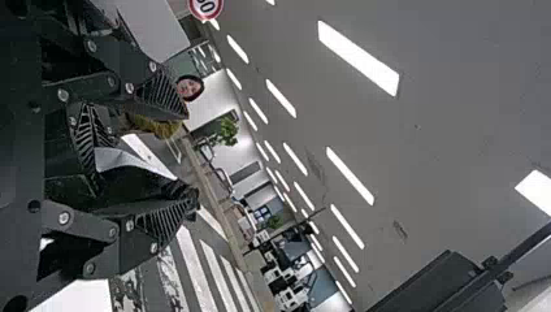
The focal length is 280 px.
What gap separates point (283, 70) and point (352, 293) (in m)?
6.957

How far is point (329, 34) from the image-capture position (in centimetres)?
319.5

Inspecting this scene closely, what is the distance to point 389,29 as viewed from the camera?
246.5cm

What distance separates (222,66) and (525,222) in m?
7.772

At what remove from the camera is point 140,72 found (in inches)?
5.84

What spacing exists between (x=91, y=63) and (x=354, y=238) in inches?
266.29

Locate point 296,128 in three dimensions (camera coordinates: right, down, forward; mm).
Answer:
(368, -574, 6089)

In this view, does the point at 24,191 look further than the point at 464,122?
No

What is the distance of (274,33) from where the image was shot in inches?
187.54

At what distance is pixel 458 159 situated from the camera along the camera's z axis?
2444 millimetres

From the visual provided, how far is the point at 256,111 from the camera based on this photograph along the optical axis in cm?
787.8

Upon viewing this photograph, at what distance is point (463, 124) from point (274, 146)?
5.987 m

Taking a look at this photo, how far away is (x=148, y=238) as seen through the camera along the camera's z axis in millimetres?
161

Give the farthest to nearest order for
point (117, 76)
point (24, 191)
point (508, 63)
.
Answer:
1. point (508, 63)
2. point (117, 76)
3. point (24, 191)

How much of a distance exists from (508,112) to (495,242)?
1.335 meters

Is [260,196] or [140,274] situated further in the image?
[260,196]

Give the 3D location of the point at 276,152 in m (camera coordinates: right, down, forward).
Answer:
(-0.107, -0.057, 8.191)

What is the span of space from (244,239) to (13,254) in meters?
7.700

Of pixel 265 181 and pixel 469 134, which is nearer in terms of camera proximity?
pixel 469 134

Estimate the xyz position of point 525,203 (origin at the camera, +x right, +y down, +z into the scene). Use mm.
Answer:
(1822, 362, 2074)

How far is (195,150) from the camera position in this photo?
8.019 meters

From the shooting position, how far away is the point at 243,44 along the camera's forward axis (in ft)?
21.511

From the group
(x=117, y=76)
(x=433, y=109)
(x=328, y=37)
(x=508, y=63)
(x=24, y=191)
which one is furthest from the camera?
(x=328, y=37)
